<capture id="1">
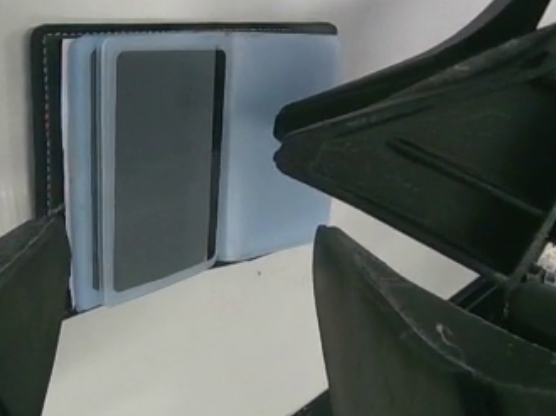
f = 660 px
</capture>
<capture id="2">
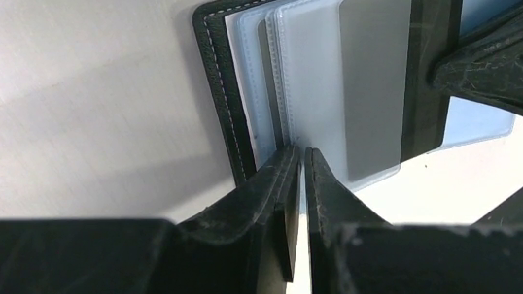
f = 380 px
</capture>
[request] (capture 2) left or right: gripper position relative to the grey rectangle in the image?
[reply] Left.
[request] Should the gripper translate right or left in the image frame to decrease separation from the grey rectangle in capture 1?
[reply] Left.
